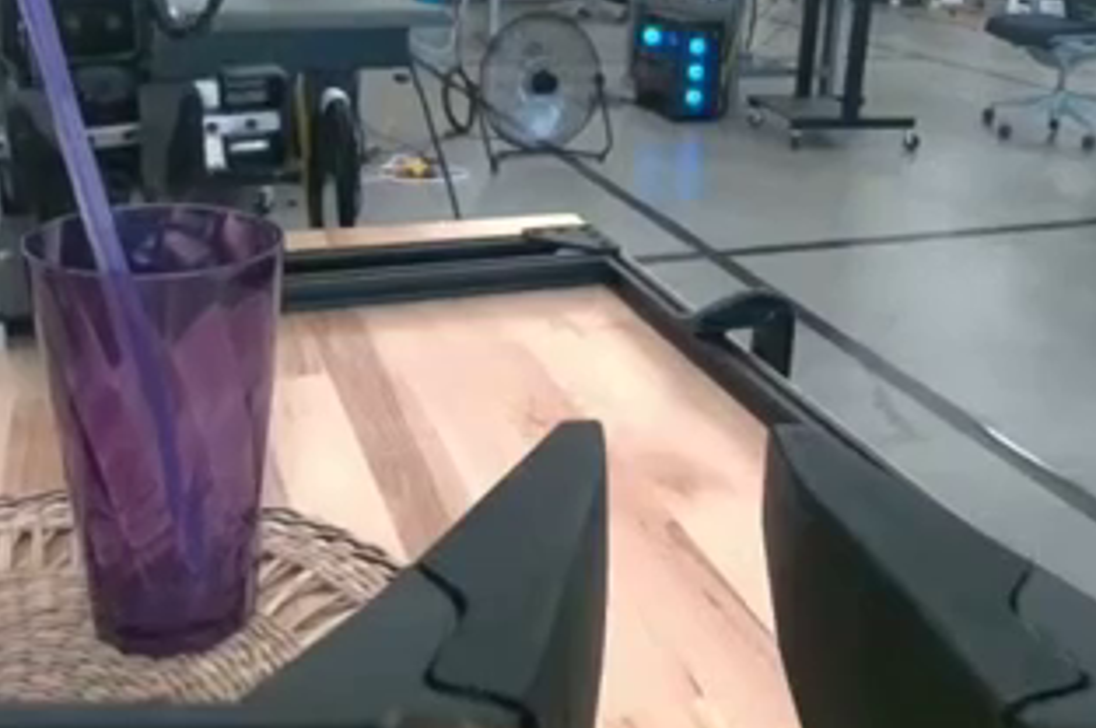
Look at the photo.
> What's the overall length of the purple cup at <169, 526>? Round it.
about 17 cm
